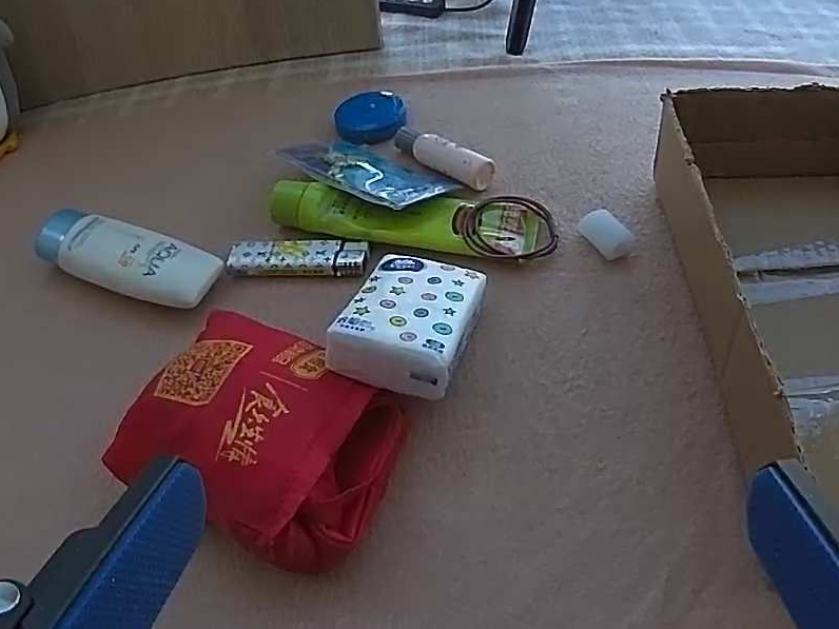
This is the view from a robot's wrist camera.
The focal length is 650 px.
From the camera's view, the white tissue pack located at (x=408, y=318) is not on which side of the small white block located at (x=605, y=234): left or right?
Right
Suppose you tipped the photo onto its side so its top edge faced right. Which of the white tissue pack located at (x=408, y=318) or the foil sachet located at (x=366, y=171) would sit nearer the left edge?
The white tissue pack
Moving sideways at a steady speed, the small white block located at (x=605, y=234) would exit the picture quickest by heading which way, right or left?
Right
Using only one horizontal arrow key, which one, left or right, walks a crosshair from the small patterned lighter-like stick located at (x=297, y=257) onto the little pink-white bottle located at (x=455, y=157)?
Right
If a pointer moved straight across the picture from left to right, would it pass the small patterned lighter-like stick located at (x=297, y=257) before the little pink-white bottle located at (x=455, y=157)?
Yes
